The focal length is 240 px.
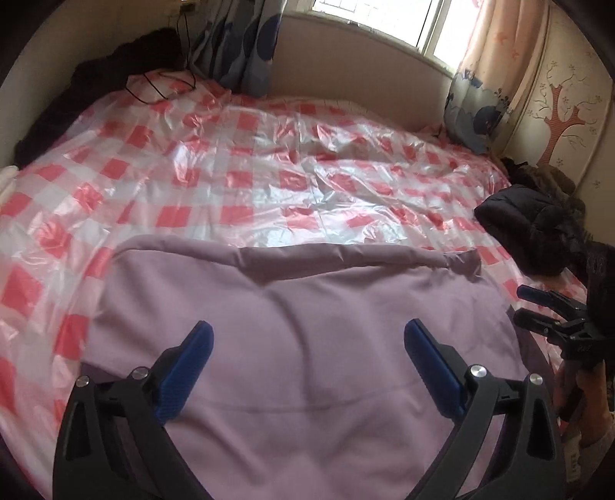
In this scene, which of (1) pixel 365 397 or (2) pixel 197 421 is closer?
(2) pixel 197 421

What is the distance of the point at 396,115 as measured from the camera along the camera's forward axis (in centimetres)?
94.5

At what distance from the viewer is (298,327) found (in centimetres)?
23.2

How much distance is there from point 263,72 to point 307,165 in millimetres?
474

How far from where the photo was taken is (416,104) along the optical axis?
0.91m

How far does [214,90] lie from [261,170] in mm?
418

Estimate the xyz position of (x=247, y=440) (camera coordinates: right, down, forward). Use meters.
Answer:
(-0.054, 0.160, 0.156)

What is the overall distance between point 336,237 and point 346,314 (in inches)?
6.92

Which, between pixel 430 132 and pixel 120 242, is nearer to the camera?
pixel 120 242

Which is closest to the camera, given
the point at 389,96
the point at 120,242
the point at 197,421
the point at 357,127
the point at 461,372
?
the point at 461,372

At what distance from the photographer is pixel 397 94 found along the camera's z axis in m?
0.86

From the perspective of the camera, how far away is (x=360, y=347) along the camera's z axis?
22.5 centimetres

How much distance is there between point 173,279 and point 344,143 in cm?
57.0

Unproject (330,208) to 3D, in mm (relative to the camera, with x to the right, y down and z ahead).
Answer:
(42, -95, 449)

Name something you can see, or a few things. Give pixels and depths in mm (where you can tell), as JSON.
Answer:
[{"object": "large lilac garment", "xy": [300, 331], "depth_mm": 229}, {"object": "shiny red-and-white checked plastic sheet", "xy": [238, 162], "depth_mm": 489}, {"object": "black padded jacket", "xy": [534, 227]}, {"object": "black cable", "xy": [155, 86]}]

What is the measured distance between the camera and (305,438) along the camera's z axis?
16.8cm

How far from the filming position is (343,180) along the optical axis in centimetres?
52.3

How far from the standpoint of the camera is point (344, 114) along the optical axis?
0.74 m
